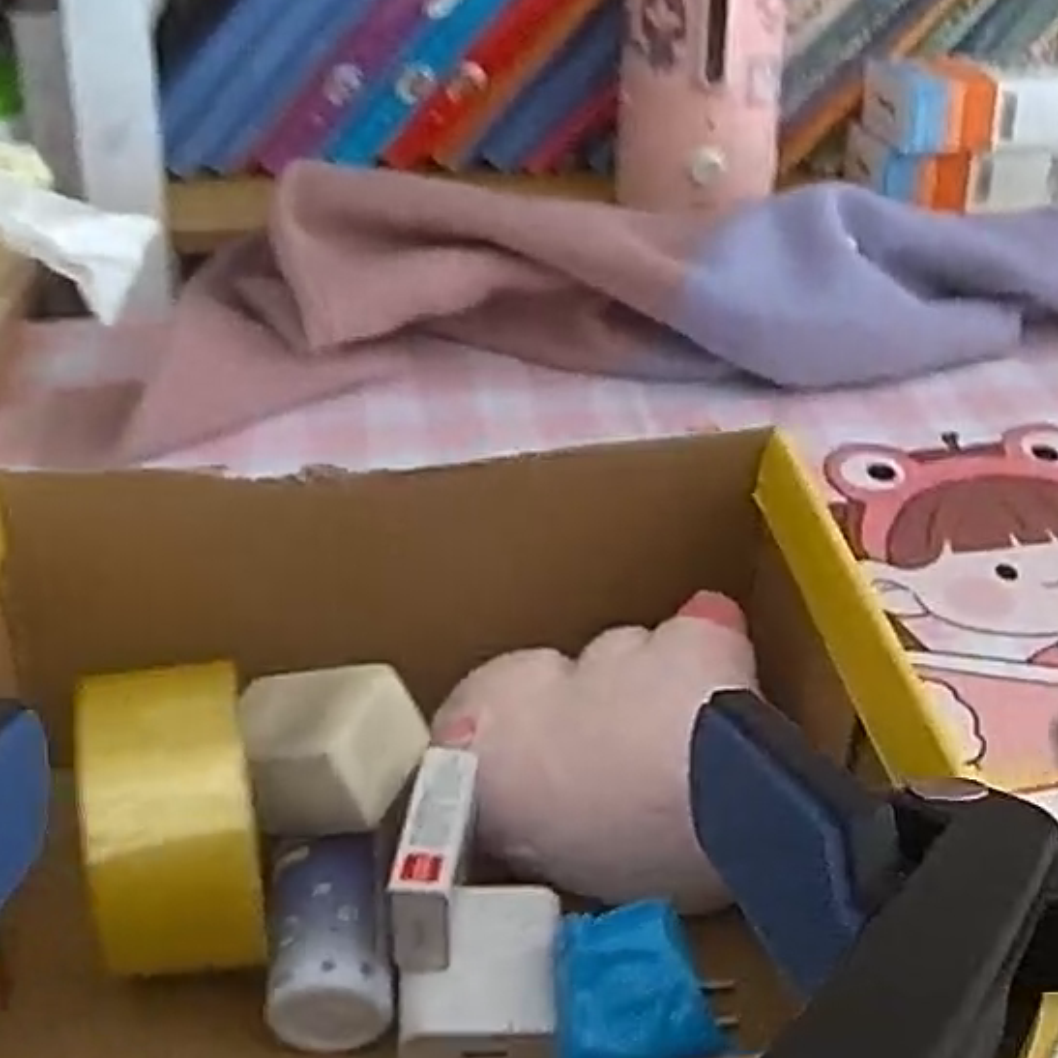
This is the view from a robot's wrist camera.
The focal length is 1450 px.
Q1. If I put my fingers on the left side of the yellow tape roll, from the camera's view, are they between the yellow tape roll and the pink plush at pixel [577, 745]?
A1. No

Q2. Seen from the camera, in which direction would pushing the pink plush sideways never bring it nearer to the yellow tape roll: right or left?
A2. Right

